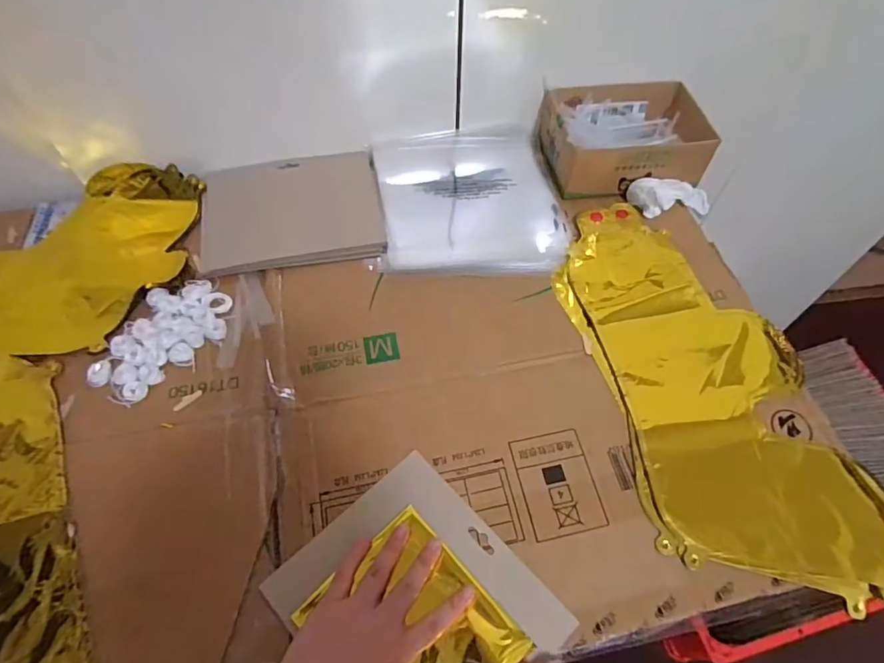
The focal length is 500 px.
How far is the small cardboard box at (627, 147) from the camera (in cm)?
63.2
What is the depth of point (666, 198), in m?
0.598
